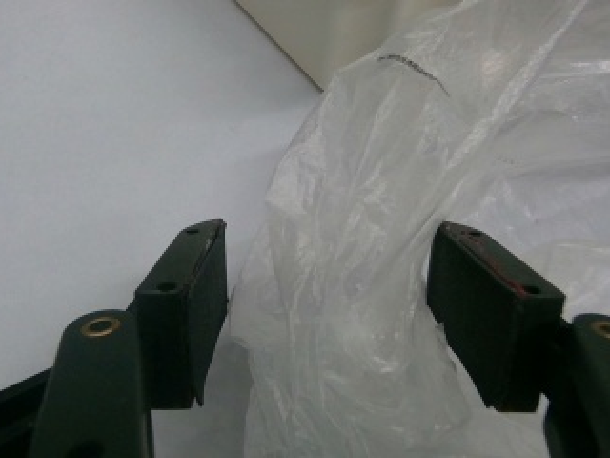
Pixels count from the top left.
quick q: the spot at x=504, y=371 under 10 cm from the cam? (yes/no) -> Yes.
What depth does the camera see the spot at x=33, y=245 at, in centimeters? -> 12.3
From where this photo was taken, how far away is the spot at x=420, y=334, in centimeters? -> 9.8
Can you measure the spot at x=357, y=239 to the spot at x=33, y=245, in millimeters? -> 98
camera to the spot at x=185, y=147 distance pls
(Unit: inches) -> 6.0
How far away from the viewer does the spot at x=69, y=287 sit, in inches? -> 4.6
